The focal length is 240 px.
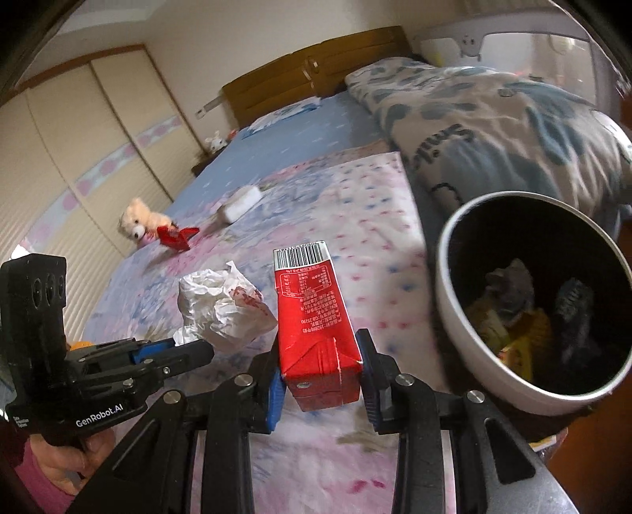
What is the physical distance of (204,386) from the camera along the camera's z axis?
187 mm

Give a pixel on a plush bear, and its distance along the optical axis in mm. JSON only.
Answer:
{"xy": [140, 223], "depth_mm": 575}

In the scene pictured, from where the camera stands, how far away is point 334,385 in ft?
0.299

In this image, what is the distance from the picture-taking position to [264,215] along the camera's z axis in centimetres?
36.8

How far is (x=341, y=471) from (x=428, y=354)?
0.307ft

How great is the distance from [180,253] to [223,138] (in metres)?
2.309

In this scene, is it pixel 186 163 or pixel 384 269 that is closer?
pixel 384 269

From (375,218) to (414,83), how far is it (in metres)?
1.033

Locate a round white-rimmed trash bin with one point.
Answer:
(529, 312)

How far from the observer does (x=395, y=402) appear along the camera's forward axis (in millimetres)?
69

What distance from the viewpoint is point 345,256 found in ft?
0.769

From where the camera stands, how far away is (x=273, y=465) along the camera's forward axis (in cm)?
12.3

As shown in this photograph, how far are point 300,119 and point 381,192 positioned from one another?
1387 millimetres

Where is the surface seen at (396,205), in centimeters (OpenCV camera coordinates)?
(8.6, -7.6, 26.3)

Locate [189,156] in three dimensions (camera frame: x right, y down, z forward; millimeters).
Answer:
(-1384, -1199, 2070)

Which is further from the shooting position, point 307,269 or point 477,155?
point 477,155

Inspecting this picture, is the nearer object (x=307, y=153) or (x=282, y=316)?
(x=282, y=316)

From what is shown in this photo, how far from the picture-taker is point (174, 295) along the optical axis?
1.047ft

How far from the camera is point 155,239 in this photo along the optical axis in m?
0.623

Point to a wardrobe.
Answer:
[59, 158]
